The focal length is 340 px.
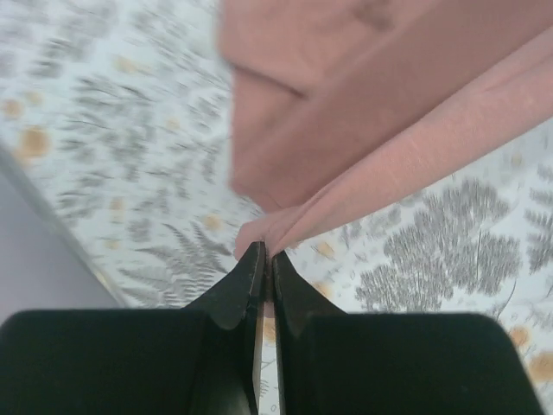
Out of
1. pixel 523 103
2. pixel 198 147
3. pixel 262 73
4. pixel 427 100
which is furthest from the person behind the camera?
pixel 198 147

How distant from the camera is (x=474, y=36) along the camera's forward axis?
0.244 meters

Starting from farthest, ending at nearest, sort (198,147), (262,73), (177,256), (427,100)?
1. (177,256)
2. (198,147)
3. (262,73)
4. (427,100)

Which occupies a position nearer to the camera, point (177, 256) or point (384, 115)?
point (384, 115)

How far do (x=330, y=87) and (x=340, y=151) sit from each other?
51mm

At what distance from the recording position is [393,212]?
0.973 ft

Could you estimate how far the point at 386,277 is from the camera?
0.309 m

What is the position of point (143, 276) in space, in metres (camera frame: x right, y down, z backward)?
(-0.128, 0.066, -0.342)

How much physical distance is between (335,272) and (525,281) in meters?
0.164

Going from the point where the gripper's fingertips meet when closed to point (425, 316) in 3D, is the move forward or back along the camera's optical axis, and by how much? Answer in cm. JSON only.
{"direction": "back", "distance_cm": 11.6}

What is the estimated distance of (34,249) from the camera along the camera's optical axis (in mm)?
347

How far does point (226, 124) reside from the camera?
30.2cm

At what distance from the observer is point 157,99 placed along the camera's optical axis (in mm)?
305

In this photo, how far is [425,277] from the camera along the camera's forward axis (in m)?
0.304

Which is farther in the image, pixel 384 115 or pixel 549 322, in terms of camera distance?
pixel 549 322

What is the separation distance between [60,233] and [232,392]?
36.2 cm

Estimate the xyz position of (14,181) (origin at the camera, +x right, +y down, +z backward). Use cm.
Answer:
(-26.3, -2.9, -34.4)

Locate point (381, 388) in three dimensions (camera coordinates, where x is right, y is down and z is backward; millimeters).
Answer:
(10, 15, -29)

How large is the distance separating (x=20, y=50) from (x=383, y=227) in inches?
14.68

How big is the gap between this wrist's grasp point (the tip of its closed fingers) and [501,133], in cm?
16.1

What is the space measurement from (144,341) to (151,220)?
31.5 centimetres

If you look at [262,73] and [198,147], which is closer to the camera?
[262,73]

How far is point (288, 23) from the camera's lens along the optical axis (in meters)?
0.275

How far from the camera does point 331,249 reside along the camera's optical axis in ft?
1.020

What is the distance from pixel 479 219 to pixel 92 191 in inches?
14.07

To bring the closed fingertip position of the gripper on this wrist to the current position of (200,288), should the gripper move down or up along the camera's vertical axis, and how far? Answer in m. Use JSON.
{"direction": "down", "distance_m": 0.059}

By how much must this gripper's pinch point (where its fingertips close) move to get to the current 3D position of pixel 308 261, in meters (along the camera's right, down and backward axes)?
(0.037, 0.029, -0.167)
